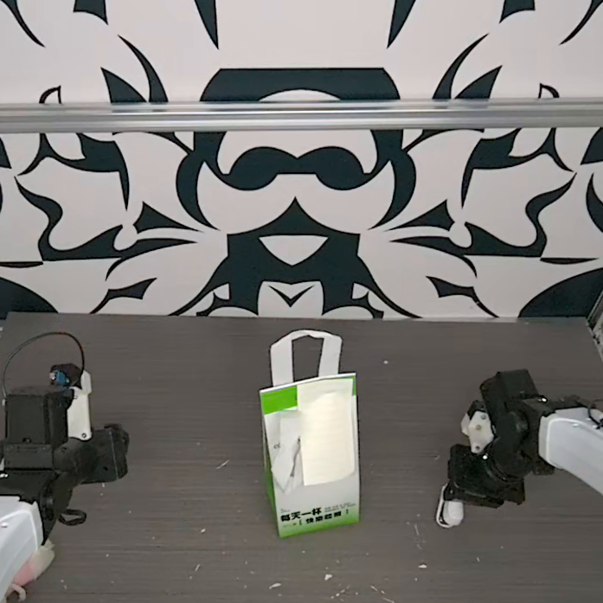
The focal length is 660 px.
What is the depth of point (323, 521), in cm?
93.1
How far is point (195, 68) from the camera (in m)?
0.912
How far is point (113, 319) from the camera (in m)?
1.239
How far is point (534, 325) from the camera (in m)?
1.241
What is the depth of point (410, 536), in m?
0.963
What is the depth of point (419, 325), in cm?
125.9
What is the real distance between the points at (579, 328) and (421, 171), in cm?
47.3
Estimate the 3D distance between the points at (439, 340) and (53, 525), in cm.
83.0
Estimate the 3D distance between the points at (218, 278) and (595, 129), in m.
0.647
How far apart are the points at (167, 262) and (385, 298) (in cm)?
41.2
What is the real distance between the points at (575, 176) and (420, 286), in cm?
30.7
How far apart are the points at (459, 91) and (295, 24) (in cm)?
25.5
